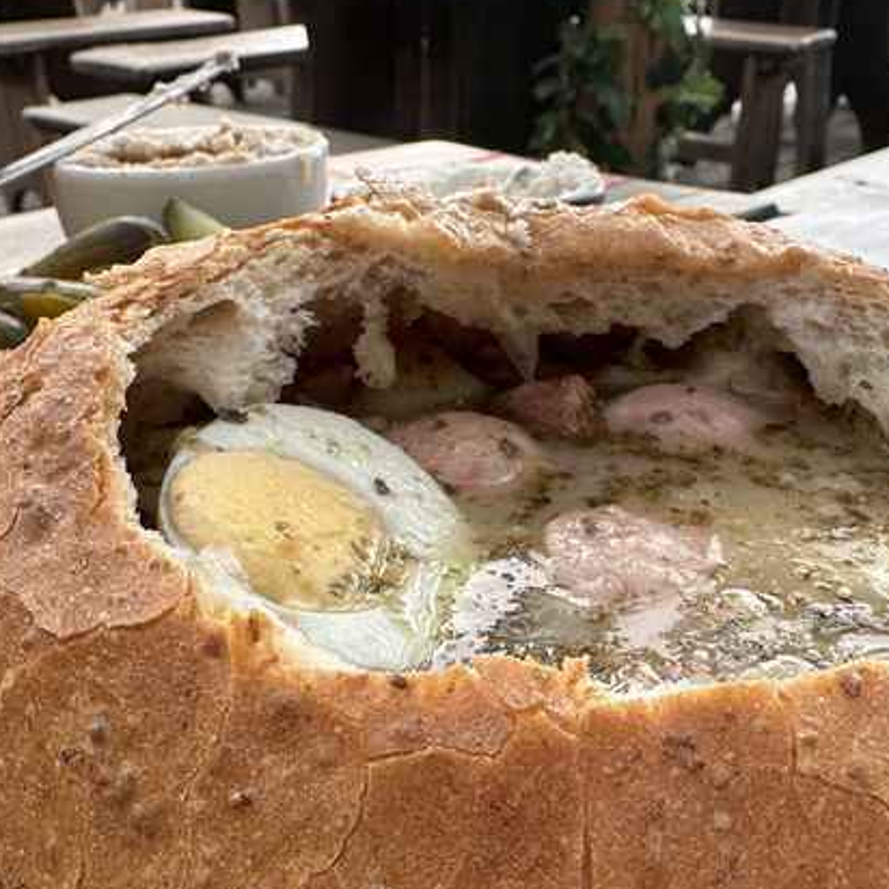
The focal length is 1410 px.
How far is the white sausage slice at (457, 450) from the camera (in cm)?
24.2
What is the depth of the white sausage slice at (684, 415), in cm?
25.3
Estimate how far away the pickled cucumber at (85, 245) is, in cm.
41.6
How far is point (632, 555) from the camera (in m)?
0.219
